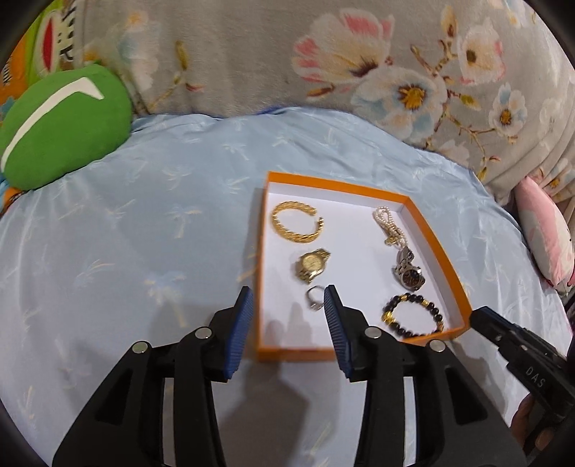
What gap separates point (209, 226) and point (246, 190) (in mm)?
77

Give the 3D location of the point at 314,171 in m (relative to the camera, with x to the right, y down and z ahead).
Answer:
(0.042, -0.095, 0.333)

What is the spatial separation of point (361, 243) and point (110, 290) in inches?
10.14

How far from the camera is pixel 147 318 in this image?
134 mm

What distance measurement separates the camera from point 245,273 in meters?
0.18

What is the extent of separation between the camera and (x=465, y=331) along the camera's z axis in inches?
5.82

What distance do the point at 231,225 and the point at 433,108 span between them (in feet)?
1.59

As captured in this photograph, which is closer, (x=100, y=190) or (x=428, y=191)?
(x=100, y=190)

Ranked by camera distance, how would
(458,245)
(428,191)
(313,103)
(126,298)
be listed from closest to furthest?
1. (126,298)
2. (458,245)
3. (428,191)
4. (313,103)

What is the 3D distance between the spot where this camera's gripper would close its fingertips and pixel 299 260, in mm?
77

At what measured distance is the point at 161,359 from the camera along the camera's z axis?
63 millimetres

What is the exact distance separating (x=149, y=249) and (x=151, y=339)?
0.09m

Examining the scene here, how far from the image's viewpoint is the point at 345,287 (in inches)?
7.59

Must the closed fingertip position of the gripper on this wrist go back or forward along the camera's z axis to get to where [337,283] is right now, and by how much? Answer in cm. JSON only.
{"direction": "forward", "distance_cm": 6.4}

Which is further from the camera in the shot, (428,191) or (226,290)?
(428,191)

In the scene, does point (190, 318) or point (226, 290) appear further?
point (226, 290)

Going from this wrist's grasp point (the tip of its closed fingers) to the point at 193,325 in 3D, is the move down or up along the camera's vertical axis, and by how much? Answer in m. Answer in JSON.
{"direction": "down", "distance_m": 0.033}

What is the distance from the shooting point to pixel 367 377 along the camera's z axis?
0.06 meters

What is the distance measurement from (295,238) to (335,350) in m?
0.14

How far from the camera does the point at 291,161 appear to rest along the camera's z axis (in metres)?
0.34

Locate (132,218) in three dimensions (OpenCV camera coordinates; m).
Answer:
(-0.171, -0.016, 0.200)

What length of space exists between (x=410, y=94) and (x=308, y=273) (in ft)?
1.40

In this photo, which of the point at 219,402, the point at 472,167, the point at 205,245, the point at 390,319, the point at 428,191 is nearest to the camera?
the point at 219,402

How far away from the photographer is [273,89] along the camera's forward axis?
372mm

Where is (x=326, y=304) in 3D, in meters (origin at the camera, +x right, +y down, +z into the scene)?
(0.021, 0.039, 0.113)

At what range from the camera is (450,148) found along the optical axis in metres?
0.43

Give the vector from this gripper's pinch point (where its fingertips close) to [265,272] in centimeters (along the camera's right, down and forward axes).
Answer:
(-1.9, -0.1, 5.8)
